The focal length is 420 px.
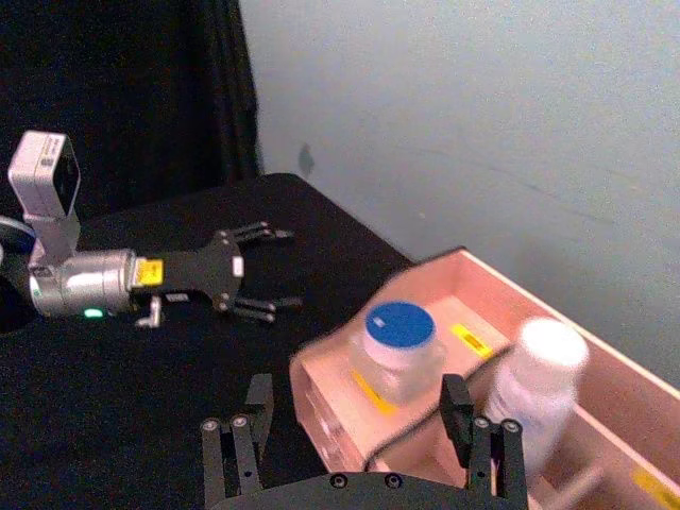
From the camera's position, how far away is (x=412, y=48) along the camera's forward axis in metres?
0.492

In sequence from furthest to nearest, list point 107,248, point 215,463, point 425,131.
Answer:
point 107,248, point 425,131, point 215,463

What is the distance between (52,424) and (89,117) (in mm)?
648

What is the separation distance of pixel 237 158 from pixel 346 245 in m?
0.495

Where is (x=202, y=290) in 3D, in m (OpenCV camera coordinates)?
(-0.119, 0.031, 0.370)

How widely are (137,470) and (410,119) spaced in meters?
0.483

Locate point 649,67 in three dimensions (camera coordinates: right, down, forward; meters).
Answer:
(0.225, -0.135, 0.298)

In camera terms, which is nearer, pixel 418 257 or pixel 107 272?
pixel 107 272

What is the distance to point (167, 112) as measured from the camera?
902mm

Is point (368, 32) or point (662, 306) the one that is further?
point (368, 32)

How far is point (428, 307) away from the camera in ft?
1.347

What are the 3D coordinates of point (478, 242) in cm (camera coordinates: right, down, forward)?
(17.0, -1.5, 50.2)

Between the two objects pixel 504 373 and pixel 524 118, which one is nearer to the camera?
pixel 504 373

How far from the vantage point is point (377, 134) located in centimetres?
60.6

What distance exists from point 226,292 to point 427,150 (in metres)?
0.310

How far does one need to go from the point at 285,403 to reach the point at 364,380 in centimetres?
11.8

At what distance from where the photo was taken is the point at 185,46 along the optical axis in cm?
87.6

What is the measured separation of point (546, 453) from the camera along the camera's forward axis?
0.843 feet

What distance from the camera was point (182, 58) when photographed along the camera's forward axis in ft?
2.889

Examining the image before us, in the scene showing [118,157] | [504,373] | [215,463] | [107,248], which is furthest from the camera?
[118,157]

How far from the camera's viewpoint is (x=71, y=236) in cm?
33.9

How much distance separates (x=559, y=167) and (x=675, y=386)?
0.213 m

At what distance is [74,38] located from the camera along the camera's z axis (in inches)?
29.93
